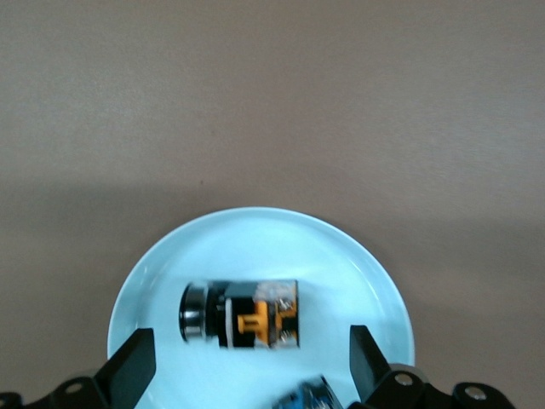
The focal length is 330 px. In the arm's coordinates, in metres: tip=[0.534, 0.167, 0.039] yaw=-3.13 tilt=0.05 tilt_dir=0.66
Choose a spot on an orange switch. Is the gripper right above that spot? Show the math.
Orange switch: pixel (241, 313)
Spot straight below the gripper: (257, 319)
Offset right in the image ≈ -0.009 m
Offset up in the image ≈ 0.002 m
Image right, in the arm's axes = (cos(yaw), sin(yaw)) = (cos(-3.13), sin(-3.13)) = (-1.000, -0.012)
Image up, in the arm's axes = (-sin(yaw), cos(yaw)) = (0.012, -1.000)
Move = offset right · image right + offset up · image up = -0.009 · (-1.000, -0.012) + 0.002 · (0.012, -1.000) = (0.009, -0.002) m
New position = tip + move = (0.534, 0.167) + (0.009, -0.002) = (0.543, 0.165) m
Distance to move = √(0.009² + (-0.002)²) = 0.009 m
Lined up (within 0.02 m)? 0.009 < 0.02, so yes
